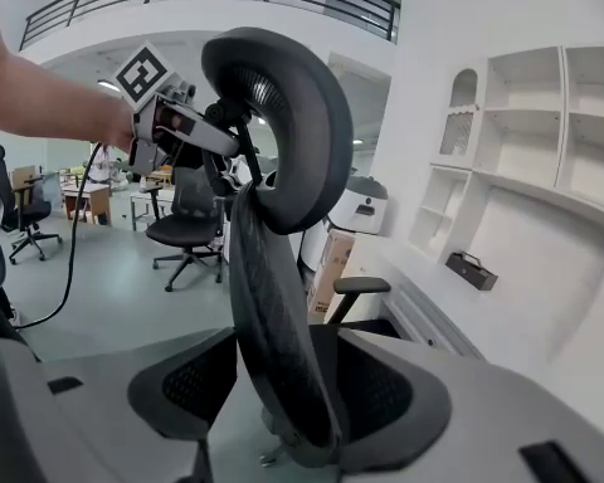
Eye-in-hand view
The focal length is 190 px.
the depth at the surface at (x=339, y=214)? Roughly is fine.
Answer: 56 inches
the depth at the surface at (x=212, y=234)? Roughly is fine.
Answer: 53 inches
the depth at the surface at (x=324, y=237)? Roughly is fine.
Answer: 58 inches
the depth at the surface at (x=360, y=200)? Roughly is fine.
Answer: 55 inches
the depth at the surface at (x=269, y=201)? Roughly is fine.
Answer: 5 inches
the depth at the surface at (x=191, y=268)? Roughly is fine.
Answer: 63 inches
